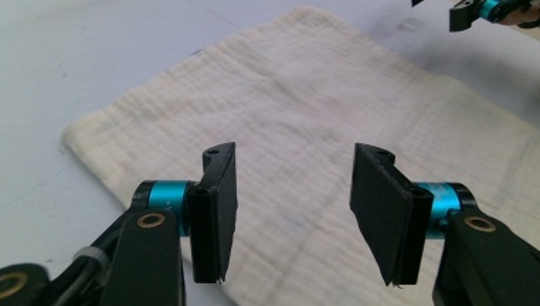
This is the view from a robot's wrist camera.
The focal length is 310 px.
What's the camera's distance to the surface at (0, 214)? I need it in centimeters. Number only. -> 15.2
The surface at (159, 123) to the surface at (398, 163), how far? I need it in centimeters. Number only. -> 17.4
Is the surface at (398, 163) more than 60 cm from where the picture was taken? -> no
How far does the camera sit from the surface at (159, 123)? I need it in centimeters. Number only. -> 20.7
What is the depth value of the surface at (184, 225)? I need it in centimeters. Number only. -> 7.9
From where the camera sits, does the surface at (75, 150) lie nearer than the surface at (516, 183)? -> yes
